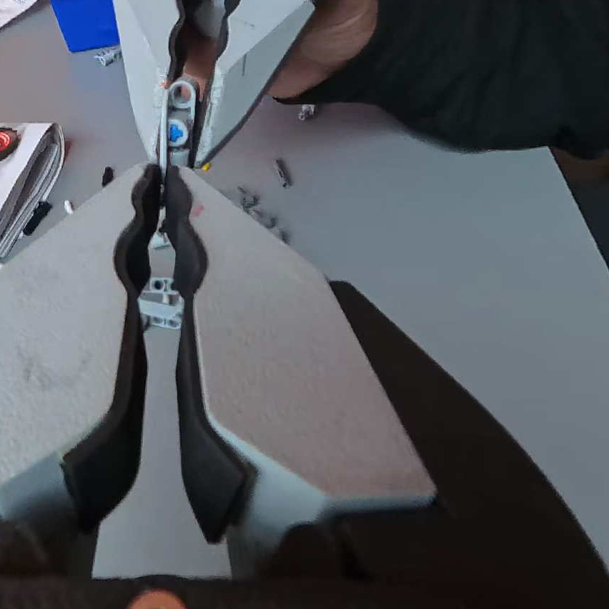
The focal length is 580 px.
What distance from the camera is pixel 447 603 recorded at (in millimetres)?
65

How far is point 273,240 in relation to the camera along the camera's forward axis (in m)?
0.106

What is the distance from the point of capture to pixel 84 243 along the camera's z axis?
9.6 cm

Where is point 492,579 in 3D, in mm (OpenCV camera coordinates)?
(17, 26, 67)

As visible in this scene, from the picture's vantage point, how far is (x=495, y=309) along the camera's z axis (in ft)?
0.932

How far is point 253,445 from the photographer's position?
0.073 metres

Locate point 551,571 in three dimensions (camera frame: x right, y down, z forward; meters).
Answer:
(0.022, 0.026, 0.070)

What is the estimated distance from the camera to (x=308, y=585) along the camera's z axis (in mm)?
59

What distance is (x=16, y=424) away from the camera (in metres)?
0.068

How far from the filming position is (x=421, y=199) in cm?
32.8

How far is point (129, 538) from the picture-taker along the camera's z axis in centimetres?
21.3
